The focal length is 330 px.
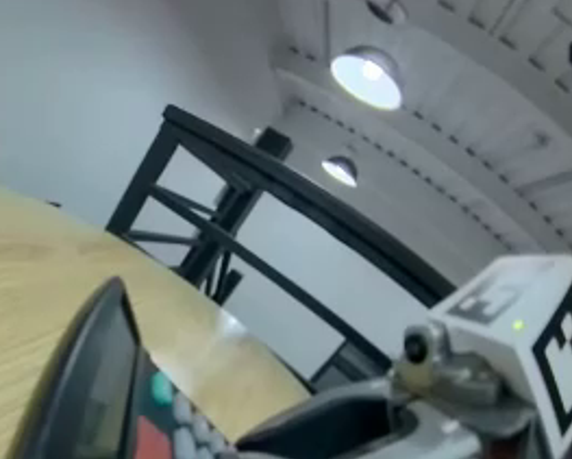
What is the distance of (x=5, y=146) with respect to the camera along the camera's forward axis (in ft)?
4.916

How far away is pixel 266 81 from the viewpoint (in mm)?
4791

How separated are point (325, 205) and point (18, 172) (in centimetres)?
198.8

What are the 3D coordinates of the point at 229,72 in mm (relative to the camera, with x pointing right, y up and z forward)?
(-519, 1762, 3705)

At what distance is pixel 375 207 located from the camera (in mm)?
6456

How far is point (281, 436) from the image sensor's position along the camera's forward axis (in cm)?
17.3

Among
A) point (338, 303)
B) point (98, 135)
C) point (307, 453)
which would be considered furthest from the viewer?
point (338, 303)

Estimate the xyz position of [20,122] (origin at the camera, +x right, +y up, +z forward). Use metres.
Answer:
(-1.469, 0.741, 1.536)

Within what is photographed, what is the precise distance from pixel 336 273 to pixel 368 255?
18.505 ft

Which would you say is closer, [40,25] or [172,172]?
[40,25]

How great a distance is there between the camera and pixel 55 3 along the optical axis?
1.391m

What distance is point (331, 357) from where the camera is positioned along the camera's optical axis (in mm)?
5835

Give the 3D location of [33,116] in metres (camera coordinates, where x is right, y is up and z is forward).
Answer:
(-1.424, 0.790, 1.610)

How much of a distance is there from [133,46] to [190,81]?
0.957 metres

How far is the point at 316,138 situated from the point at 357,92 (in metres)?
4.102

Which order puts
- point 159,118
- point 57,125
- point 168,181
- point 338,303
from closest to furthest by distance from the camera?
1. point 57,125
2. point 159,118
3. point 168,181
4. point 338,303

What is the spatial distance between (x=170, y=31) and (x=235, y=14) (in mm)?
965

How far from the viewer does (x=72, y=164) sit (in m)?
2.157

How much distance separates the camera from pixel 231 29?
3.216 metres

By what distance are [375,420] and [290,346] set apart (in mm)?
5954

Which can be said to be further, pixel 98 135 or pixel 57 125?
pixel 98 135

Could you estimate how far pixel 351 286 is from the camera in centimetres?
633.0

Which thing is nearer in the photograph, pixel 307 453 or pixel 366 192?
pixel 307 453
